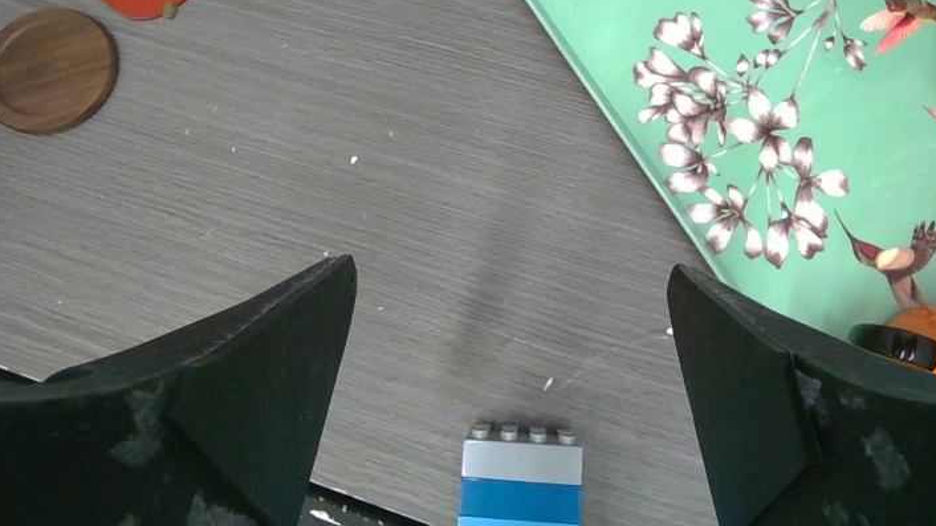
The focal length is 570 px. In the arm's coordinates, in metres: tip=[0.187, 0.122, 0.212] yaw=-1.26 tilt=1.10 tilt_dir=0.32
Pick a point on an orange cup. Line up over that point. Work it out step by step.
Orange cup: pixel (926, 341)
Spot straight below the gripper: (523, 310)
Error right in the picture: about 0.192 m
Error up in the picture: about -0.018 m
Picture right, in the arm's axes = (cos(yaw), sin(yaw)) = (cos(-1.26), sin(-1.26)) = (0.306, -0.952)
Picture up, in the arm's axes = (-sin(yaw), cos(yaw)) = (0.952, 0.306)
Move = error right * picture right + error up * picture up = 0.192 * (0.306, -0.952) + (-0.018) * (0.952, 0.306) = (0.042, -0.188) m
Target = tip + move = (0.187, 0.122) + (0.042, -0.188) = (0.229, -0.066) m
Length of the move = sqrt(0.042^2 + (-0.188)^2) = 0.193 m
Lined up before the move (within 0.02 m)? 0.193 >= 0.02, so no
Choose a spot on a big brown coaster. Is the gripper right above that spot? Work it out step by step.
Big brown coaster: pixel (52, 61)
Spot straight below the gripper: (523, 310)
Error right in the picture: about -0.316 m
Error up in the picture: about 0.164 m
Picture right, in the arm's axes = (cos(yaw), sin(yaw)) = (cos(-1.26), sin(-1.26)) = (0.306, -0.952)
Picture up, in the arm's axes = (-sin(yaw), cos(yaw)) = (0.952, 0.306)
Move = error right * picture right + error up * picture up = -0.316 * (0.306, -0.952) + 0.164 * (0.952, 0.306) = (0.059, 0.351) m
Target = tip + move = (0.187, 0.122) + (0.059, 0.351) = (0.246, 0.473) m
Length of the move = sqrt(0.059^2 + 0.351^2) = 0.356 m
Lined up (within 0.02 m)? 0.356 >= 0.02, so no
